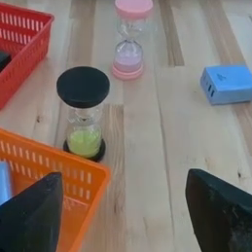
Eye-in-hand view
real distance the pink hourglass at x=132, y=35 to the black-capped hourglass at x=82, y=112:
151 mm
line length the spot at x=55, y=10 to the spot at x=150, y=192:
369 mm
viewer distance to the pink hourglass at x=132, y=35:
391 mm
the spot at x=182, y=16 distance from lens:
541 mm
